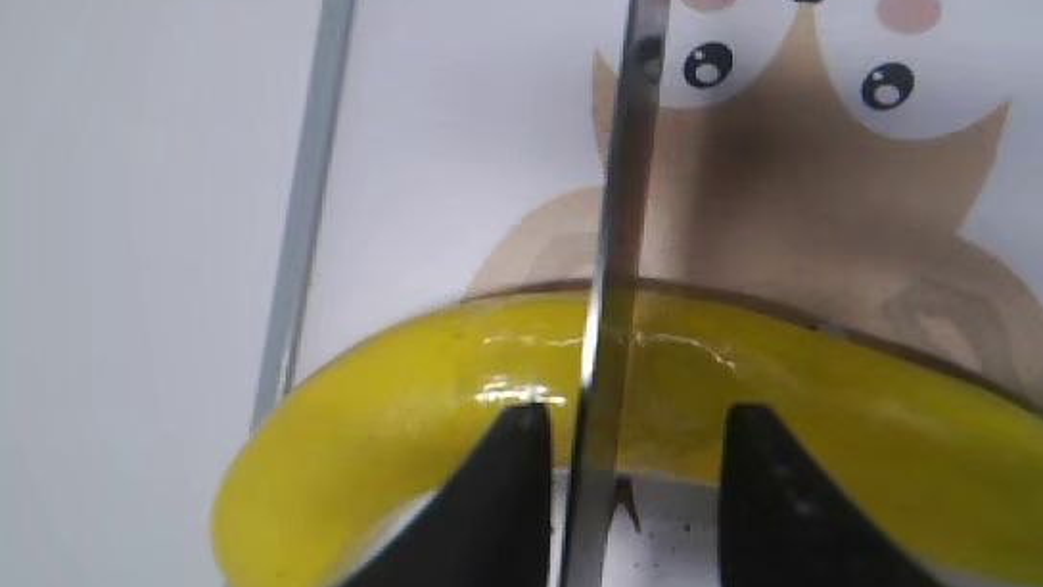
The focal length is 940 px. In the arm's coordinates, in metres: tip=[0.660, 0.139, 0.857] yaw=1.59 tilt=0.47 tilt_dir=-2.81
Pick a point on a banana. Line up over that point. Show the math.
Banana: pixel (978, 486)
Spot straight below the gripper: (671, 435)
Offset right in the picture ≈ 0.052 m
Offset up in the picture ≈ -0.007 m
Picture right, in the arm's axes = (cos(yaw), sin(yaw)) = (cos(1.59), sin(1.59)) = (-0.019, 1.000)
Picture up, in the arm's axes = (-sin(yaw), cos(yaw)) = (-1.000, -0.019)
Move = offset right * picture right + offset up * picture up = 0.052 * (-0.019, 1.000) + (-0.007) * (-1.000, -0.019) = (0.006, 0.052) m
New position = tip + move = (0.660, 0.139) + (0.006, 0.052) = (0.666, 0.191) m
Distance to move = sqrt(0.006^2 + 0.052^2) = 0.052 m
Lined up before moving (within 0.02 m)? 0.052 >= 0.02, so no
